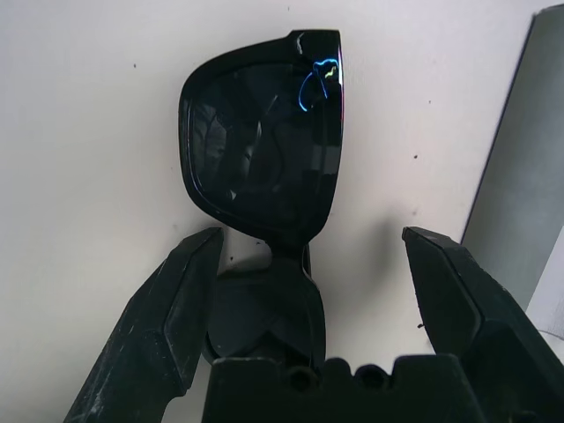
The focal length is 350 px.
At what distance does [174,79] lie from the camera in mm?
111

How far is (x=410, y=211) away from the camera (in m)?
0.151

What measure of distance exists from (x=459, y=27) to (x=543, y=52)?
33mm

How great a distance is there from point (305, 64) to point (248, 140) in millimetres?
30

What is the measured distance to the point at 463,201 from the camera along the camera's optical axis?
6.11 inches

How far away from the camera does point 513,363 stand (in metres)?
0.072

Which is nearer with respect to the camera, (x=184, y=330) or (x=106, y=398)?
(x=106, y=398)

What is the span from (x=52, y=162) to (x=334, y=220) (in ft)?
0.343

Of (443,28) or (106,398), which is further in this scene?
(443,28)

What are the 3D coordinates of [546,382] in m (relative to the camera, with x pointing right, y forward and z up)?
(0.050, 0.064, -0.031)

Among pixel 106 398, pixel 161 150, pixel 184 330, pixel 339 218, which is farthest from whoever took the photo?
pixel 339 218

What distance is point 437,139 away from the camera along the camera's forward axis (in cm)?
14.0

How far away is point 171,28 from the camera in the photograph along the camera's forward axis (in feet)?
0.346

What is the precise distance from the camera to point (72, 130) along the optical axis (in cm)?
11.0

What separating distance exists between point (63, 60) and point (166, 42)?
0.031 metres

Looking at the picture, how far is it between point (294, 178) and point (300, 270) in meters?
0.035

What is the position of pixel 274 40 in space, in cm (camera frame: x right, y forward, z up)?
(-0.1, 10.5, 5.2)

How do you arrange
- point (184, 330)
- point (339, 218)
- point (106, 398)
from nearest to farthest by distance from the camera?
point (106, 398) → point (184, 330) → point (339, 218)

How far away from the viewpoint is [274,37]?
113mm

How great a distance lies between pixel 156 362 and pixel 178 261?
2.9 centimetres

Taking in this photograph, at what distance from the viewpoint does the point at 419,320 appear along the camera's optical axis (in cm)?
17.9

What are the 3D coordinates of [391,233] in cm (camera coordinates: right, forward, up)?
(5.0, 15.4, -0.9)

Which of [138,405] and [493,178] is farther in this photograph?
[493,178]
